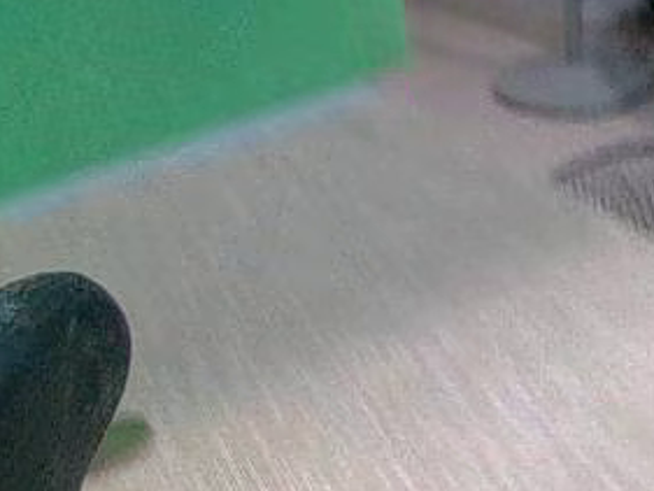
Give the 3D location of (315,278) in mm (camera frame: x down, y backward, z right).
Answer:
(13, -370, -4)

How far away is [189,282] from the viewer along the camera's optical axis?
0.381 meters

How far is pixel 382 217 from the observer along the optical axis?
40.1cm

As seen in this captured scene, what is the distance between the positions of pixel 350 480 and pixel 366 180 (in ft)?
0.603

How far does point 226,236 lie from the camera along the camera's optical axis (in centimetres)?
40.8

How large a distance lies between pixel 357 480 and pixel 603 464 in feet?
0.227

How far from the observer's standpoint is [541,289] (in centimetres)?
34.0

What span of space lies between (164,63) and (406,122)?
124 millimetres

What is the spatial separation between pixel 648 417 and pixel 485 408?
48 mm

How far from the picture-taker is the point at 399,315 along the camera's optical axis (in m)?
0.341

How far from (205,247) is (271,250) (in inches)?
1.17

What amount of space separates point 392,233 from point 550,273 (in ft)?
0.232

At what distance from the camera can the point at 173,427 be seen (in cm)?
30.6

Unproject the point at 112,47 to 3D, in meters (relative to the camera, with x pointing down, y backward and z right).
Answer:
(-0.095, -0.461, -0.102)

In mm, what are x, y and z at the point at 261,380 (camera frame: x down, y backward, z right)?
(46, -320, -21)

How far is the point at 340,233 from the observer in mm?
396

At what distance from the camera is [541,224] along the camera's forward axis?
1.231ft

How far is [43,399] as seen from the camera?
0.081 m
